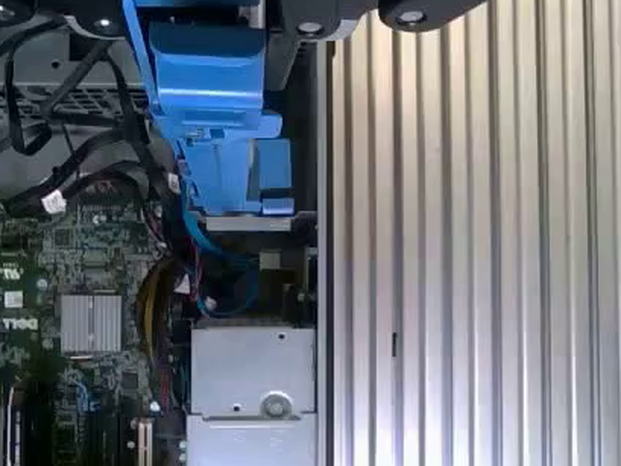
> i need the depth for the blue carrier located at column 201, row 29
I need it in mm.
It's 106 millimetres away.
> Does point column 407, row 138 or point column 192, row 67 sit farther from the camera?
That would be point column 407, row 138.
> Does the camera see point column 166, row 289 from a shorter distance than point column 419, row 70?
Yep
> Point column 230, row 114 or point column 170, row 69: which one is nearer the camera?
Closer: point column 170, row 69
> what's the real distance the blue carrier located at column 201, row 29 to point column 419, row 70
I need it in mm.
Best guess: 413 millimetres.
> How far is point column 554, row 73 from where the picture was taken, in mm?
Roughly 503 millimetres from the viewpoint.
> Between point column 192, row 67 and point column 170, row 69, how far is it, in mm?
It comes to 4 millimetres.
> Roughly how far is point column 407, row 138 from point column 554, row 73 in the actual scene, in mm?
134 millimetres or so.
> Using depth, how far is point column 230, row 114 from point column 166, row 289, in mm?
Looks like 261 millimetres.
